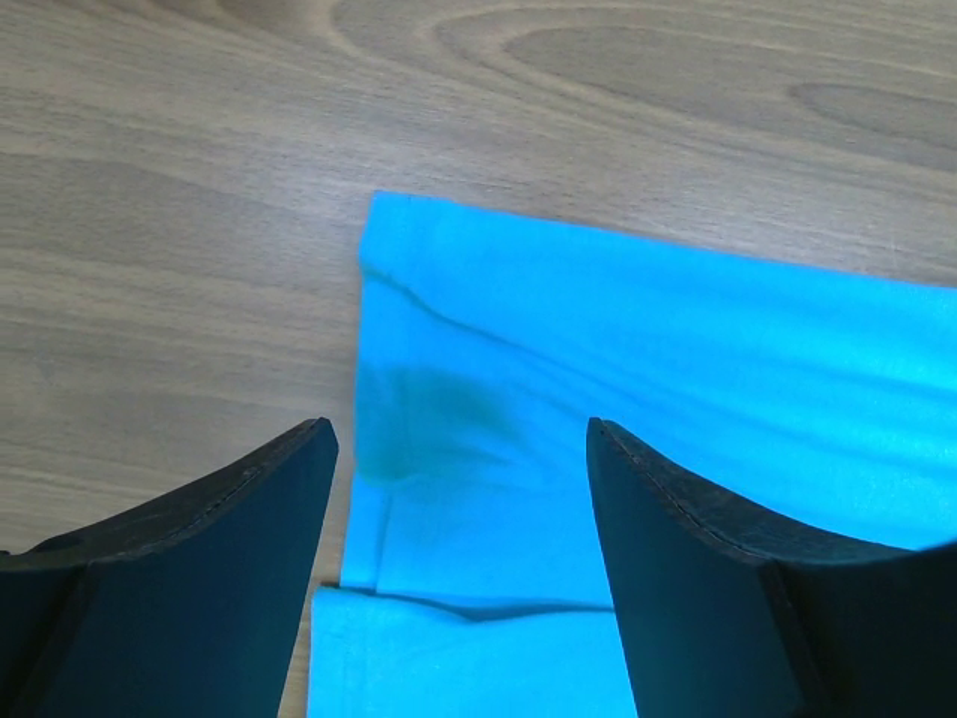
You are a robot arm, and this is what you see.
Checking alignment with the t-shirt located at (x=673, y=373): does the arm go left or right?
[A] left
[B] right
=> B
How much approach distance remains between the fingertips and the t-shirt located at (x=673, y=373)?
[A] 0.05 m
[B] 0.08 m
=> A
